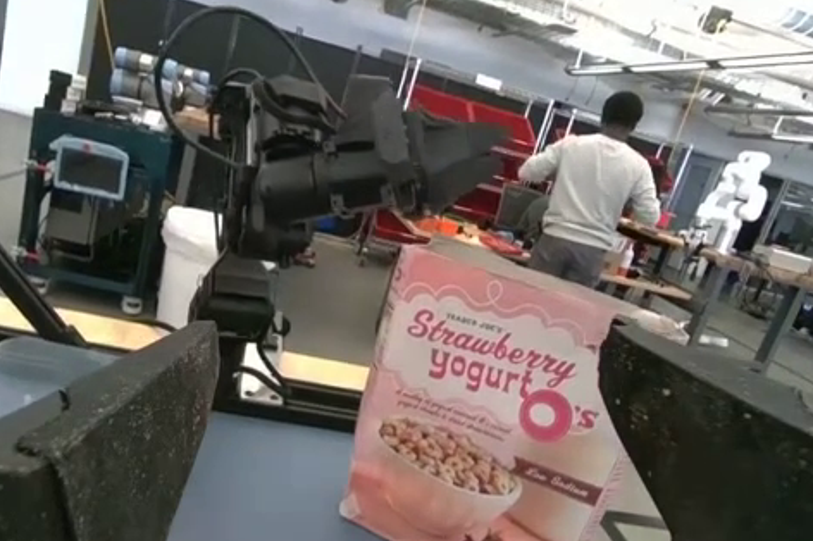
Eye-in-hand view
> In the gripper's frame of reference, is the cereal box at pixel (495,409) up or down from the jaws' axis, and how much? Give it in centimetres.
21.4 cm down.
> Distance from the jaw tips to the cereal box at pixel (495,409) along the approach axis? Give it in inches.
10.3 in.
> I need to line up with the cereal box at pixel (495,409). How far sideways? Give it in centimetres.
10.1 cm to the right.
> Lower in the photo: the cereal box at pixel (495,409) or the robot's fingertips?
The cereal box at pixel (495,409).
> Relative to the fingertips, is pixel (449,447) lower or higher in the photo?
Lower.
